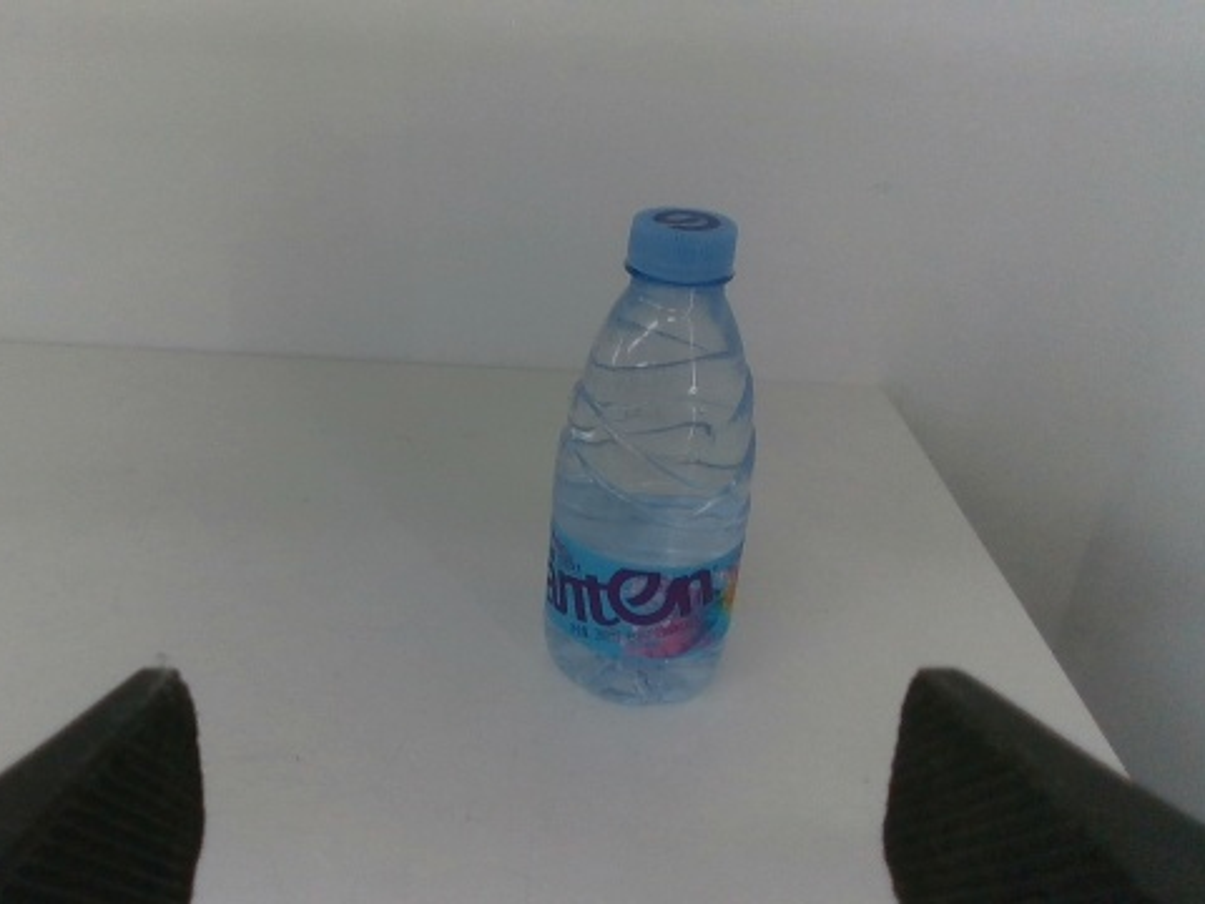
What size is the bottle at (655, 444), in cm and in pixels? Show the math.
Real size ~ 16.7 cm
Edges: (630, 702), (679, 210)
Size in pixels = sqrt((679 - 630)**2 + (702 - 210)**2) = 494 px
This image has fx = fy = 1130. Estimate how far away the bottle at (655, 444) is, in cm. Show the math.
Depth = focal length * real size / size in pixels = 1130 * 16.7 / 494 = 38.2 cm
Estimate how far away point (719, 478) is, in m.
0.359
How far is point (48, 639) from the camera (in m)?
0.417
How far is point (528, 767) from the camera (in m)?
0.374
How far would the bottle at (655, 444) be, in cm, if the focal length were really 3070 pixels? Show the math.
Depth = focal length * real size / size in pixels = 3070 * 16.7 / 494 = 103.8 cm
